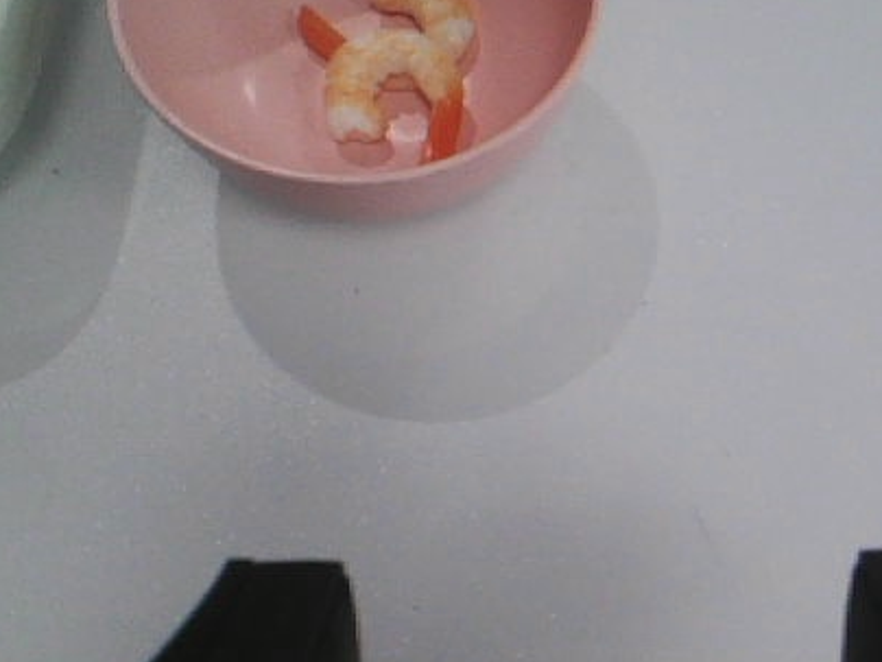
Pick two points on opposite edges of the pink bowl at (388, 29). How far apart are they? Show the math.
Actual size ≈ 12.7 cm
Endpoints: (112, 29), (592, 29)
Apparent size = 592 - 112 = 480 px
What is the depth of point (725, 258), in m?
0.339
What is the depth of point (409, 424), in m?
0.312
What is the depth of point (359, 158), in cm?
33.3
